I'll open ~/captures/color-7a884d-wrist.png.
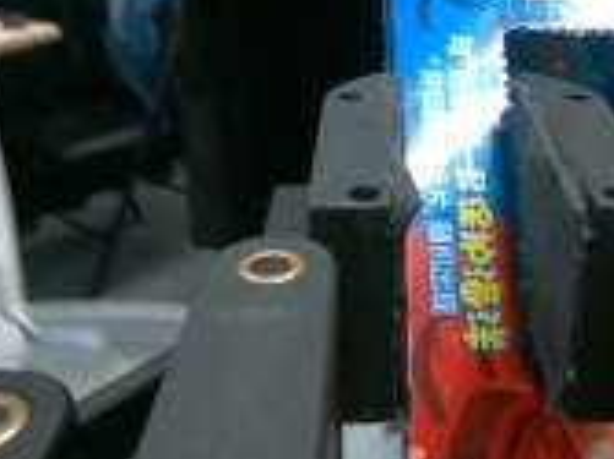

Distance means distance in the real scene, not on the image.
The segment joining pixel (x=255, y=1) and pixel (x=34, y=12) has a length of 3.6 feet.
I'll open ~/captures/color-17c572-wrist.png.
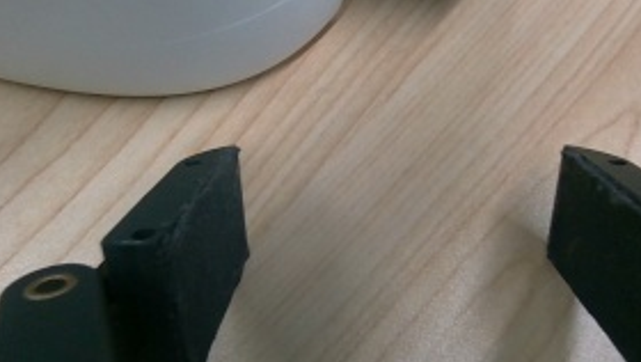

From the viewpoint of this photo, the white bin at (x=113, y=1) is 0.3 feet away.
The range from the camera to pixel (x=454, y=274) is 0.3 feet.
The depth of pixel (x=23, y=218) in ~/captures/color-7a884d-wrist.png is 8.4 feet.
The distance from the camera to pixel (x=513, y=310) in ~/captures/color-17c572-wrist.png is 0.3 feet.
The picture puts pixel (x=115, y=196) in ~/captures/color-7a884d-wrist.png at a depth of 8.8 feet.
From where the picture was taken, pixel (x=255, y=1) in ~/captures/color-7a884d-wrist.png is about 5.4 feet away.
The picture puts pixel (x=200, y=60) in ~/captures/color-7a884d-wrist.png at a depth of 5.7 feet.
